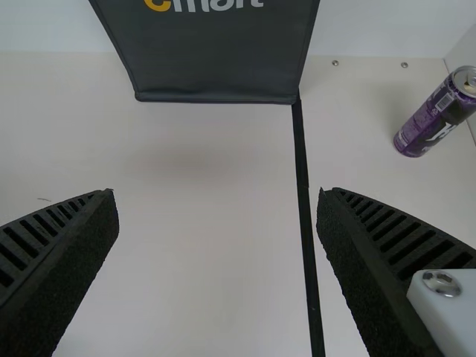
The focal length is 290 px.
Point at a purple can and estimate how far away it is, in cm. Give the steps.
Position in the image: (450, 105)
Edges: (428, 100), (454, 126)
Size in the image = √((454 − 428)² + (126 − 100)²) = 37 px
True size ≈ 5.2 cm
Depth = focal length × true size ÷ size in the image = 290 × 5.2 ÷ 37 = 40.8 cm
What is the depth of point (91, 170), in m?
0.476
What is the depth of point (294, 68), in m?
0.468
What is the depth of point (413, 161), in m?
0.494
